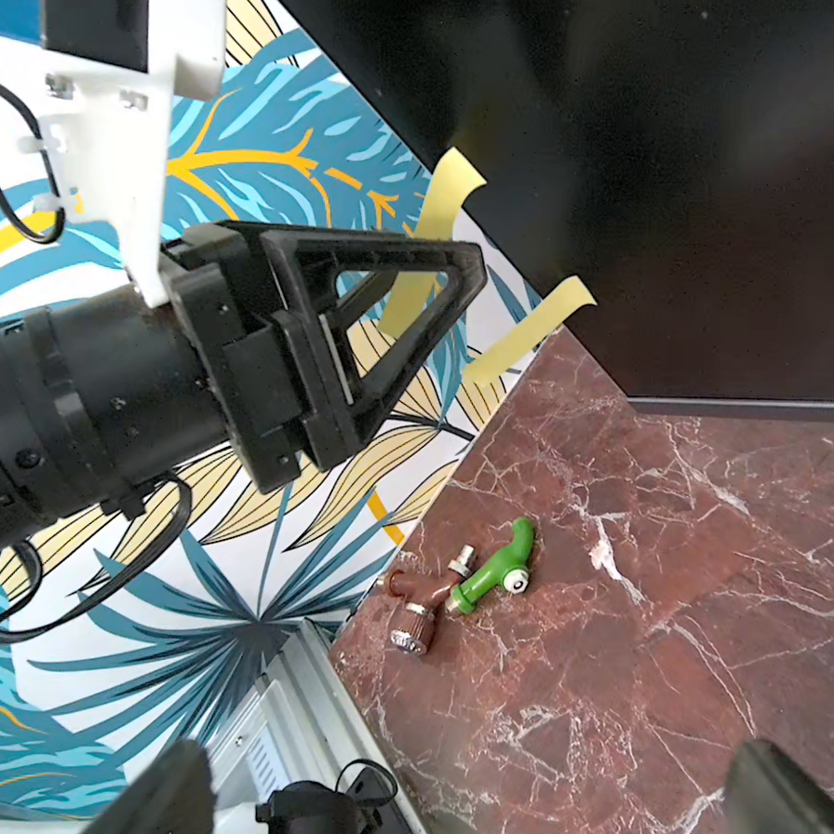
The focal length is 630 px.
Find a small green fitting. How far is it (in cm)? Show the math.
Location: (509, 567)
Opposite edges: (466, 613), (534, 539)
Size in pixels = sqrt((534 - 466)**2 + (613 - 539)**2) = 100 px
Real size ~ 9.2 cm
Depth = focal length * real size / size in pixels = 630 * 9.2 / 100 = 58.0 cm
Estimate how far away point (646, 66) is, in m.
0.18
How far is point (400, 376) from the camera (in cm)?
21.1
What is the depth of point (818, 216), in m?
0.20
